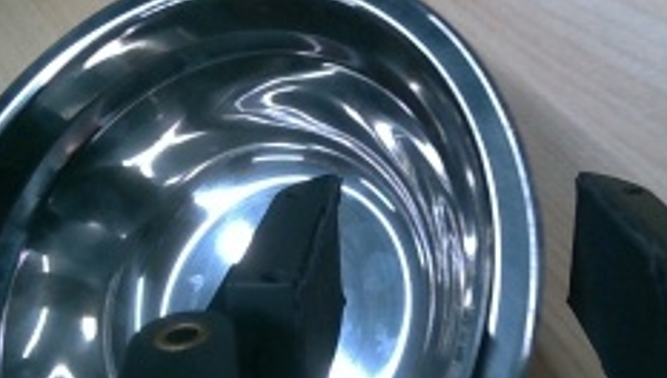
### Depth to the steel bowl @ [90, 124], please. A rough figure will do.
16 cm

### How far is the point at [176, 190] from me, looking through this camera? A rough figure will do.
17 cm

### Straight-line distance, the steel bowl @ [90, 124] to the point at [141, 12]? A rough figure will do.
3 cm

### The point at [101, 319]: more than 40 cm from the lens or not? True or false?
false

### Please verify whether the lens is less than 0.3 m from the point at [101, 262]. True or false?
true

